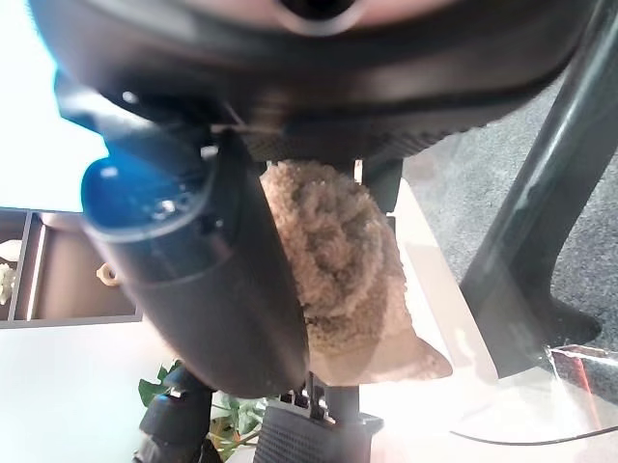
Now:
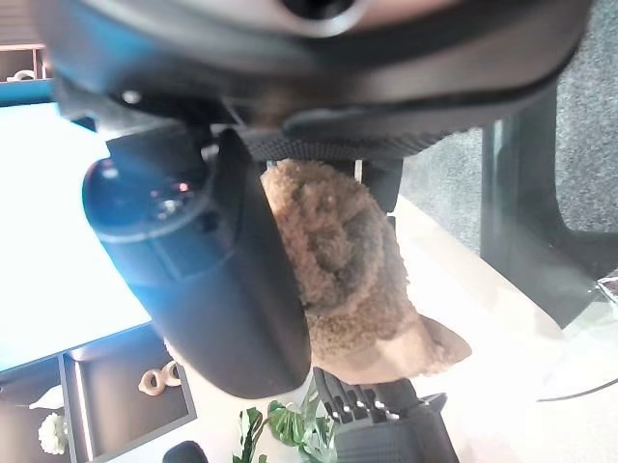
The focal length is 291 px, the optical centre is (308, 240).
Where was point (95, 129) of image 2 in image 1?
on the gripper
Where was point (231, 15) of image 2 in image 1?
on the gripper
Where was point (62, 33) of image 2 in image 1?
on the gripper
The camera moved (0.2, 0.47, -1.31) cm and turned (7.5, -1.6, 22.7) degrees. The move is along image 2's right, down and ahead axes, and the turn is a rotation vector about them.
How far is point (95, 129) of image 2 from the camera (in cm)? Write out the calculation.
Same point in image 1: it moves with the camera, so can't triangulate
Depth ≈ 5.3 cm
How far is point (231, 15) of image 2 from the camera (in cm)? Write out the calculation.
Same point in image 1: it moves with the camera, so can't triangulate
Depth ≈ 4.0 cm
